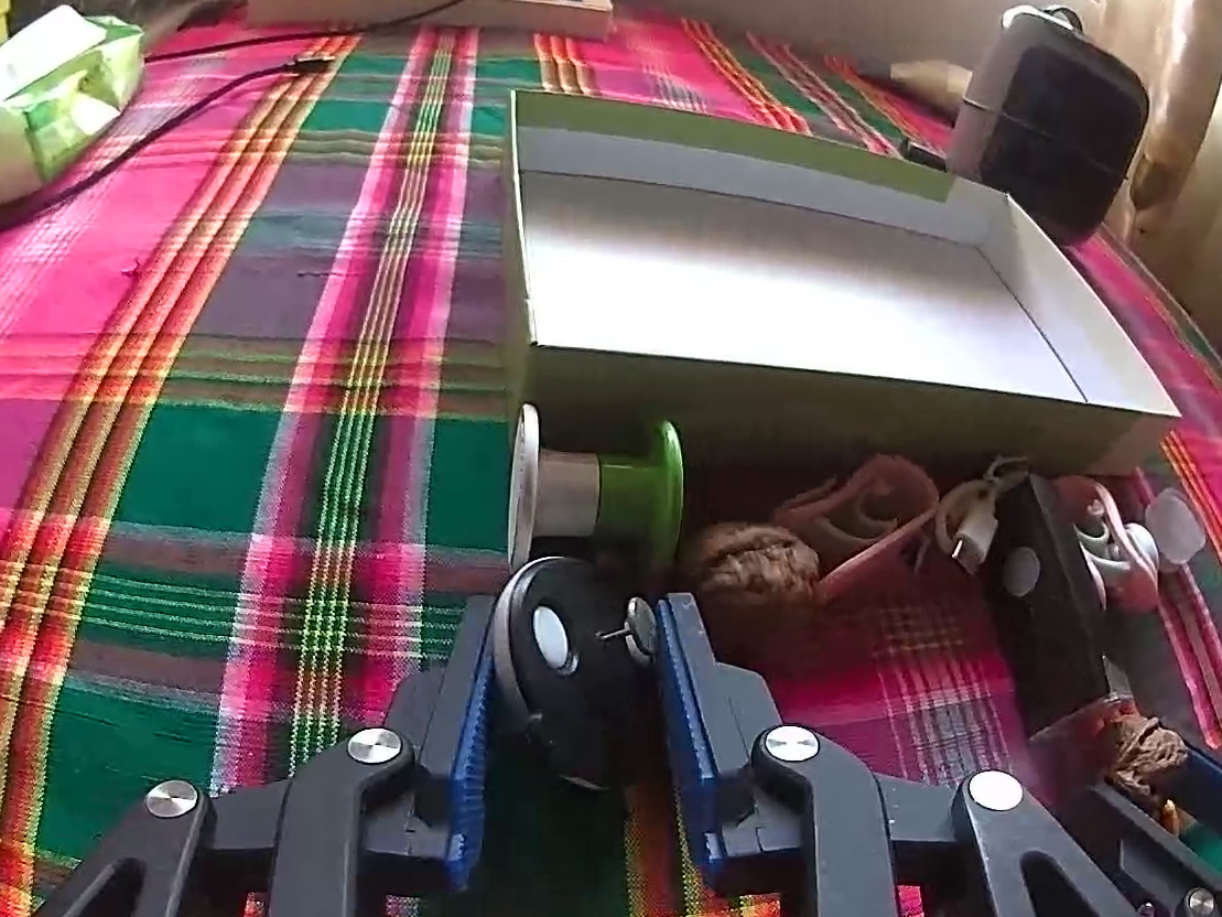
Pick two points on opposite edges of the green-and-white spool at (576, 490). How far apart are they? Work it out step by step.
True span ≈ 3.2 cm
Edge pixels: (510, 485), (682, 500)
Apparent span = √((682 − 510)² + (500 − 485)²) = 173 px
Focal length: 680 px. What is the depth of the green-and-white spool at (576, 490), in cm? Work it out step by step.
Depth = focal length × true span / apparent span = 680 × 3.2 / 173 = 12.6 cm
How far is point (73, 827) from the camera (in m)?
0.084
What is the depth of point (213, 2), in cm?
40.3
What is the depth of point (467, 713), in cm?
8.6
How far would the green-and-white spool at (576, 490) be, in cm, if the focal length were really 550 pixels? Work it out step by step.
Depth = focal length × true span / apparent span = 550 × 3.2 / 173 = 10.2 cm
